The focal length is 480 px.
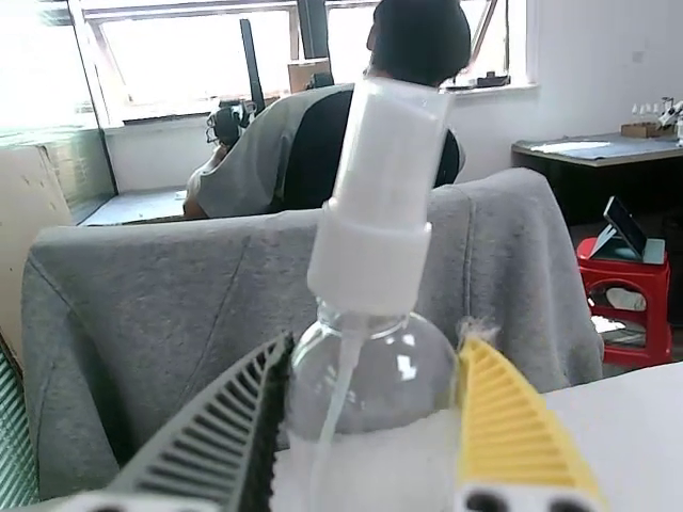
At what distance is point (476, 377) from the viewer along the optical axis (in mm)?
107

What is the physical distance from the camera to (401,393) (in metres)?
0.10

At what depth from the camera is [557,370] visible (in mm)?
432

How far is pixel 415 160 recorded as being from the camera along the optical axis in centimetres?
8.8

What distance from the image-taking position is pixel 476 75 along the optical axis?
1.68 meters

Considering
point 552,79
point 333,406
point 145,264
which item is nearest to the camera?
point 333,406

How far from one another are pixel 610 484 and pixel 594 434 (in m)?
0.05

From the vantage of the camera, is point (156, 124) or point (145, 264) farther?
point (156, 124)

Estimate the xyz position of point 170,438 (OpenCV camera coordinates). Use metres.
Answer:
(-0.031, 0.033, 0.086)

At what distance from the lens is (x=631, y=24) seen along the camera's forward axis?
160.6 centimetres

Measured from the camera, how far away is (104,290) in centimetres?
35.7

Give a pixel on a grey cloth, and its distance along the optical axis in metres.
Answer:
(151,309), 0.364 metres

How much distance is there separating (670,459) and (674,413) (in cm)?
5.5

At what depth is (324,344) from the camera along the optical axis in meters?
0.11

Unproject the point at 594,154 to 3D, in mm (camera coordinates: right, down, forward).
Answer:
(712, -286, 1362)

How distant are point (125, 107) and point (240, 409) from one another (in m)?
1.99

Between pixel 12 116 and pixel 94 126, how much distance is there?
0.47m
